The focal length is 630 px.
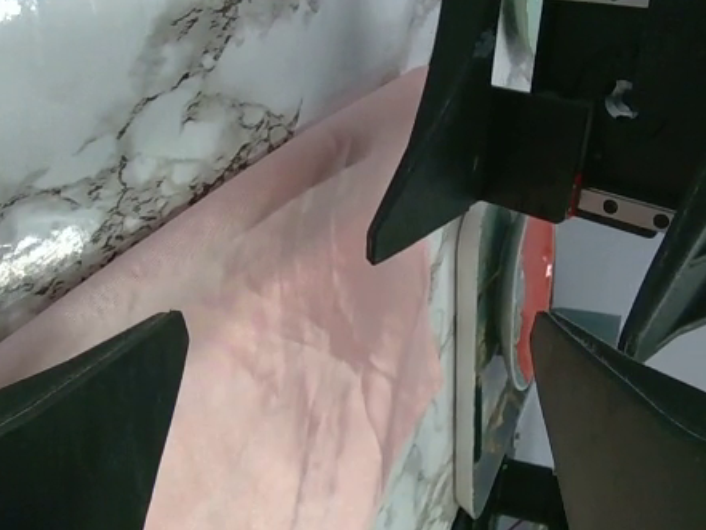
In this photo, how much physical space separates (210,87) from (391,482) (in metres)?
0.30

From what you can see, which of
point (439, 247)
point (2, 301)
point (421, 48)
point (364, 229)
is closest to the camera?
point (2, 301)

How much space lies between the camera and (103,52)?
0.17 meters

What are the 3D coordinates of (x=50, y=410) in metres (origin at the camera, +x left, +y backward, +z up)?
(0.043, -0.091, -0.021)

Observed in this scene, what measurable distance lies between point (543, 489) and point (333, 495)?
1.391ft

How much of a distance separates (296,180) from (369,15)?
0.337ft

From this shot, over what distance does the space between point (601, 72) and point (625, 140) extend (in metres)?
0.03

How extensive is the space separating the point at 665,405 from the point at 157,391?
0.10m

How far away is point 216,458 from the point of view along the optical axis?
9.18 inches

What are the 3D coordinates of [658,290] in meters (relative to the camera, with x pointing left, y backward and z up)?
(-0.082, -0.164, -0.007)

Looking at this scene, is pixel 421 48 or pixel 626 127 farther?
pixel 421 48

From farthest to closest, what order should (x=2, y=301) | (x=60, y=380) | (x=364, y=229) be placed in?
1. (x=364, y=229)
2. (x=2, y=301)
3. (x=60, y=380)

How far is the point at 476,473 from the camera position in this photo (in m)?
0.58

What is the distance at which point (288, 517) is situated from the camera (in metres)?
0.29

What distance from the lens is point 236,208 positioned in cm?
22.7

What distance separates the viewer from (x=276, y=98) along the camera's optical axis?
242 mm

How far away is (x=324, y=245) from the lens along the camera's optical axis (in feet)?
0.95

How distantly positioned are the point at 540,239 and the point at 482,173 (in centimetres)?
42.7

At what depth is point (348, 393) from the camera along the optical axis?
333 millimetres

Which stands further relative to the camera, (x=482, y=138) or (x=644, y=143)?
(x=482, y=138)

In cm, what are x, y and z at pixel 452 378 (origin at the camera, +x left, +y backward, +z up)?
(-8.3, -52.1, -9.4)

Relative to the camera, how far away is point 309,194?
274 millimetres
